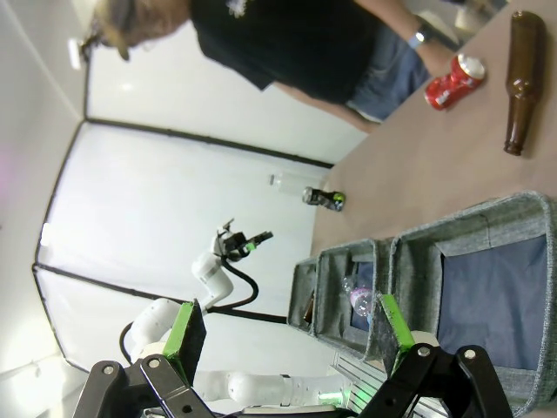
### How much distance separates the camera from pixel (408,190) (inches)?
Approximately 24.2 in

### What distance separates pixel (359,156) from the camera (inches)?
Approximately 36.0 in

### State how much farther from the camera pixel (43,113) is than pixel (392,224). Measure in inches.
Approximately 37.4 in

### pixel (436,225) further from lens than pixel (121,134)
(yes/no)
No

